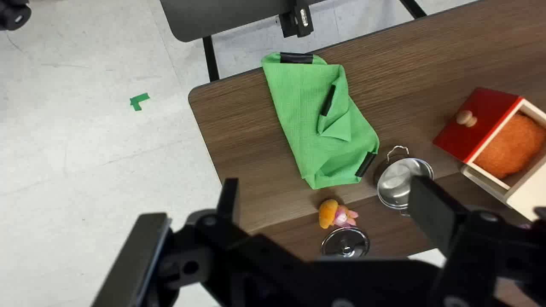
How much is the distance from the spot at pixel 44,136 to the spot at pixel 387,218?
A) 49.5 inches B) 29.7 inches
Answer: A
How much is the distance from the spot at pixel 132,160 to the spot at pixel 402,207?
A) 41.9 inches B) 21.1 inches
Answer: A
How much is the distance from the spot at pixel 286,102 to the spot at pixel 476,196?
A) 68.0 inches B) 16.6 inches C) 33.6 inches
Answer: B
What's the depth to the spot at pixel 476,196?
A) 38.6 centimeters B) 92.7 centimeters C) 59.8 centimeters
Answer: C
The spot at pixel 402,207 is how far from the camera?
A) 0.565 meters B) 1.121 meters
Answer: A
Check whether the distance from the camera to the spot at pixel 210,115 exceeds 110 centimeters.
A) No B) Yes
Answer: A
